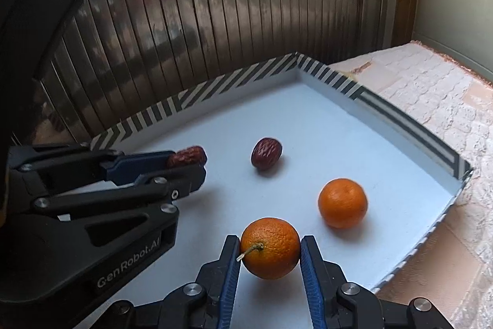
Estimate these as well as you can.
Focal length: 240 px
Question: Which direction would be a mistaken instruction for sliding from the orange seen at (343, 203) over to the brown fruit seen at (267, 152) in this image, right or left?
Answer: right

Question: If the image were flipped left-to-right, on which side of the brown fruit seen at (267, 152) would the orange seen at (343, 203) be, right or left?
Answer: left

